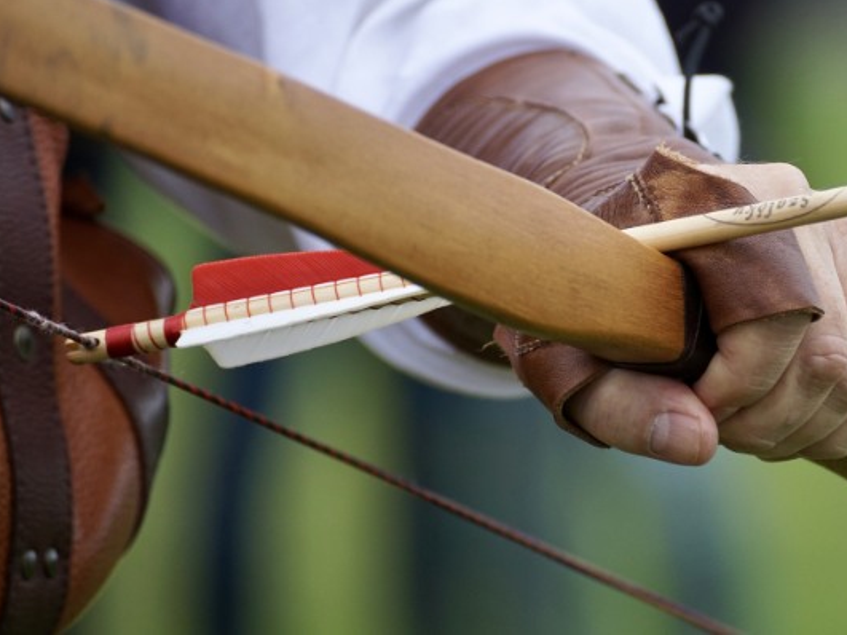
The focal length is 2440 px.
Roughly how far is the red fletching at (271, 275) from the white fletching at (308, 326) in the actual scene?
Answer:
The distance is about 1.9 centimeters.
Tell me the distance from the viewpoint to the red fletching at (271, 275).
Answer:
About 75.5 centimeters.
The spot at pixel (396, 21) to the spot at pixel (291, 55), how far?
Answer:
It comes to 5.0 centimeters.
